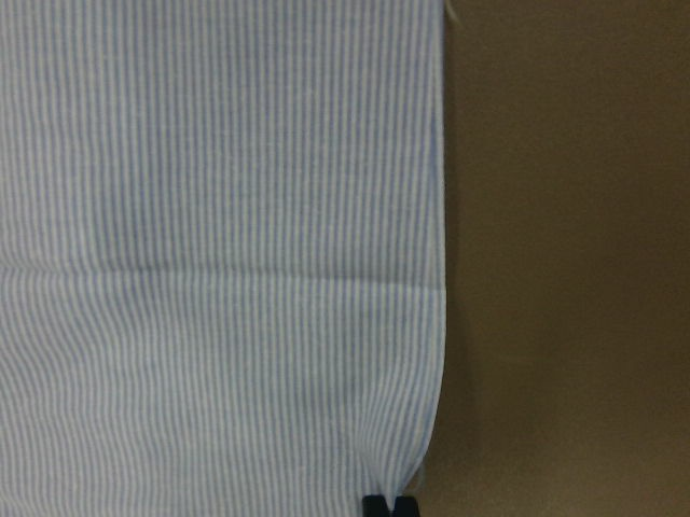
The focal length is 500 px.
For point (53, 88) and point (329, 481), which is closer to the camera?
point (53, 88)

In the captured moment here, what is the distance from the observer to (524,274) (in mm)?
144

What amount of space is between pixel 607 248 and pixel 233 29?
4.72 inches

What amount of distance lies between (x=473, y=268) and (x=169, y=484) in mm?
121

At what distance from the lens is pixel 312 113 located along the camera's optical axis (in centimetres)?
13.8

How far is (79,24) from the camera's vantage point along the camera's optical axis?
136 mm

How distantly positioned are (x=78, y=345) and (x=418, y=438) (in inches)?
4.27

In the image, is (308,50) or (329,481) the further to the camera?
(329,481)

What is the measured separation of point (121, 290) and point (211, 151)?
0.049 metres

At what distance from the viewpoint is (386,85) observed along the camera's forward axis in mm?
135

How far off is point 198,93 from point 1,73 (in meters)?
0.057

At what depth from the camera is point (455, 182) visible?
0.140 metres

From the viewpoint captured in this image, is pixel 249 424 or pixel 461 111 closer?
pixel 461 111

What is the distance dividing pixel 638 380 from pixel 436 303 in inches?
2.57

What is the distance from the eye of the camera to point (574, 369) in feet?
0.489

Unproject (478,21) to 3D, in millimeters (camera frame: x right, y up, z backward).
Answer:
(35, 62, -131)

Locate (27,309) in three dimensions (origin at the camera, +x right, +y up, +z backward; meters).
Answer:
(-0.096, -0.016, -0.149)

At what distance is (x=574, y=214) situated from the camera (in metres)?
0.140

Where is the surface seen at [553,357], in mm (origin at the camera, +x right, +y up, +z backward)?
(62, -30, -148)

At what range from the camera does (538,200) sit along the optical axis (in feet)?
0.458

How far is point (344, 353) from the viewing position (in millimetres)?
150
